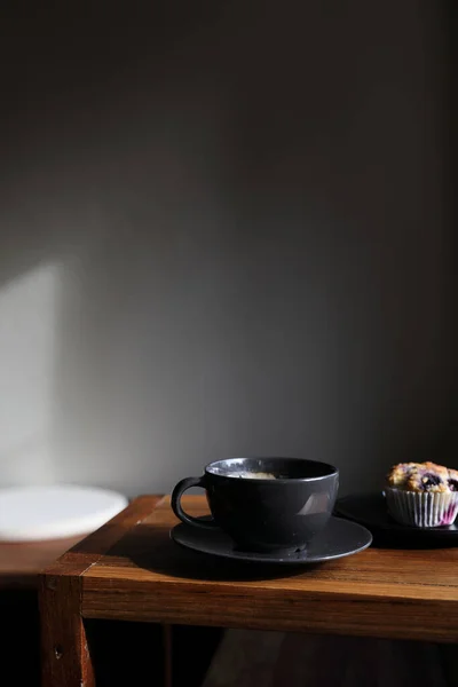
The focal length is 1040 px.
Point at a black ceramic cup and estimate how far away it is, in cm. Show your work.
Location: (265, 500)
Endpoints: (172, 500), (334, 500)
Apparent size = 334 - 172 = 162 px
Physical size ≈ 12.2 cm
Distance from the camera = focal length * physical size / apparent size = 1040 * 12.2 / 162 = 78.3 cm
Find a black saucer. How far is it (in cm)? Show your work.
Location: (315, 552)
Endpoints: (178, 543), (370, 543)
Apparent size = 370 - 178 = 192 px
Physical size ≈ 15.1 cm
Distance from the camera = focal length * physical size / apparent size = 1040 * 15.1 / 192 = 81.8 cm
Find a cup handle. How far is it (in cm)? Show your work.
Location: (180, 510)
Endpoints: (181, 480), (200, 528)
Apparent size = sqrt((200 - 181)^2 + (528 - 480)^2) = 52 px
Physical size ≈ 4.1 cm
Distance from the camera = focal length * physical size / apparent size = 1040 * 4.1 / 52 = 82.0 cm
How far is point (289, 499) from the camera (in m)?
0.77
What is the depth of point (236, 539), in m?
0.80
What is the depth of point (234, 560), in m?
0.77
